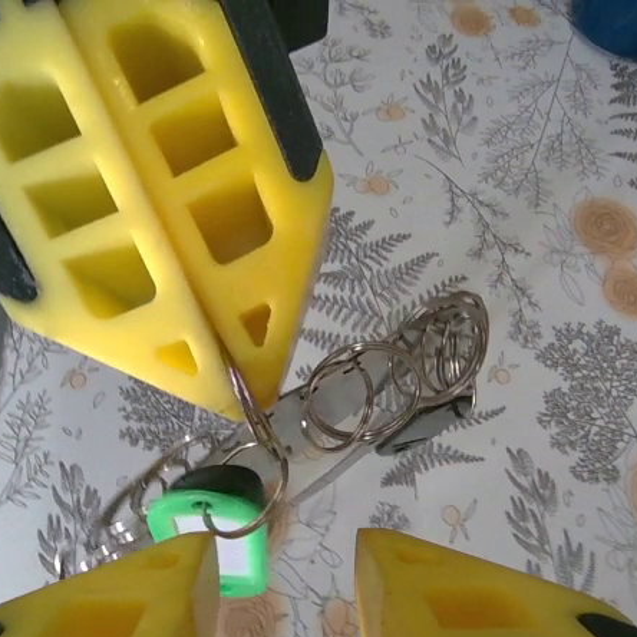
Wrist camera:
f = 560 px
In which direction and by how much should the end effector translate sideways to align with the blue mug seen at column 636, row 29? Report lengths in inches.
8.8 to the right
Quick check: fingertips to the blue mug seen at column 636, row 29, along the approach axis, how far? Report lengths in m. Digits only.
0.324
